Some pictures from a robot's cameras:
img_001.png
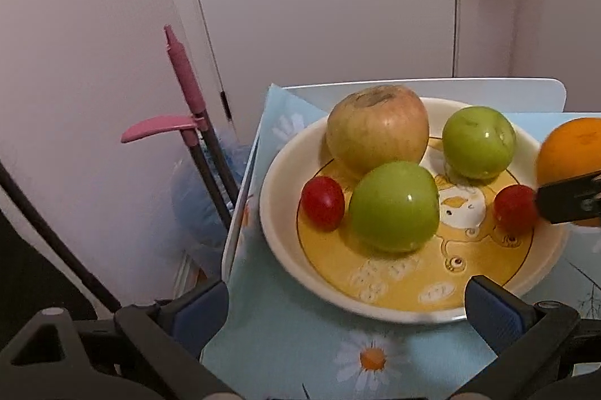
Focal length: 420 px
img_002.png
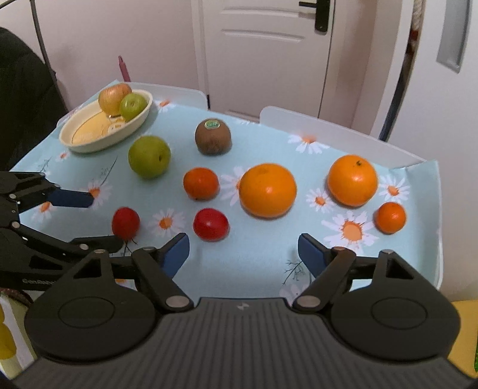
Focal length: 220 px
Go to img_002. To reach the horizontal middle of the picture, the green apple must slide right.
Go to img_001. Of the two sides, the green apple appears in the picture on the right.
